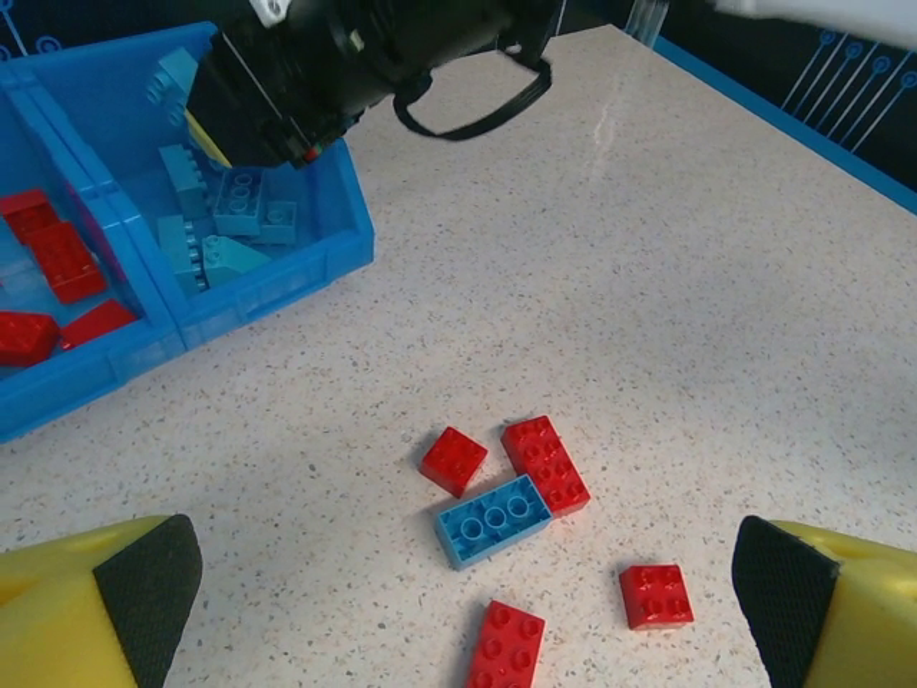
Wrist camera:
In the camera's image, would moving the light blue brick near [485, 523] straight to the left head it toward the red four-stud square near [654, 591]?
no
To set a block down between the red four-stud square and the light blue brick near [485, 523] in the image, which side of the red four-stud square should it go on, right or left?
left
